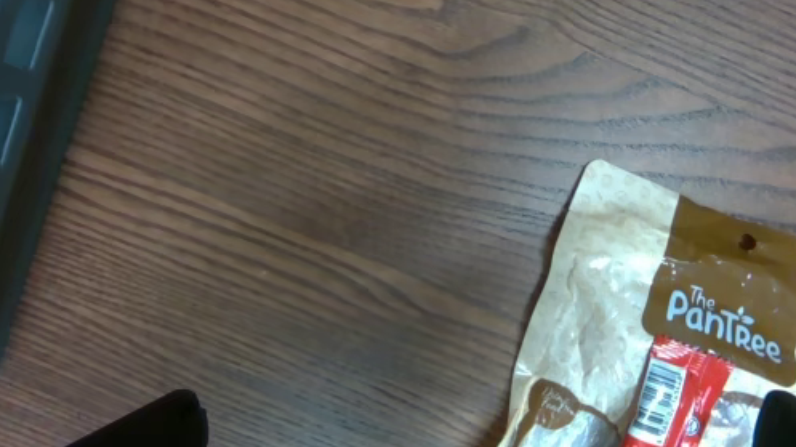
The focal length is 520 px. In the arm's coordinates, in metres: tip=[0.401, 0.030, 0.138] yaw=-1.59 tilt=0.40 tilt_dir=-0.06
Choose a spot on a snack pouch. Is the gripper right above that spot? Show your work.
Snack pouch: at (679, 273)
Spot straight below the gripper: (464, 291)
Gap right in the image ≈ 0.091 m
Gap up in the image ≈ 0.012 m
Image right, in the arm's axes = (cos(yaw), sin(yaw)) = (cos(-1.59), sin(-1.59)) = (-0.019, -1.000)
Image up, in the arm's axes = (-sin(yaw), cos(yaw)) = (1.000, -0.019)
Move = gap right * image right + gap up * image up = 0.091 * (-0.019, -1.000) + 0.012 * (1.000, -0.019) = (0.010, -0.091) m
Goal = tip + move = (0.401, 0.030) + (0.010, -0.091) = (0.411, -0.061) m
Length of the move = sqrt(0.010^2 + (-0.091)^2) = 0.092 m
Lined up (within 0.02 m)? 0.092 >= 0.02, so no
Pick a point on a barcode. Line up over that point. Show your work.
Barcode: at (665, 377)
Spot straight below the gripper: (464, 291)
Gap right in the image ≈ 0.082 m
Gap up in the image ≈ -0.028 m
Image right, in the arm's axes = (cos(yaw), sin(yaw)) = (cos(-1.59), sin(-1.59)) = (-0.019, -1.000)
Image up, in the arm's axes = (-sin(yaw), cos(yaw)) = (1.000, -0.019)
Move = gap right * image right + gap up * image up = 0.082 * (-0.019, -1.000) + (-0.028) * (1.000, -0.019) = (-0.030, -0.081) m
Goal = tip + move = (0.401, 0.030) + (-0.030, -0.081) = (0.371, -0.051) m
Length of the move = sqrt((-0.030)^2 + (-0.081)^2) = 0.086 m
Lined up already (within 0.02 m)? 0.086 >= 0.02, so no
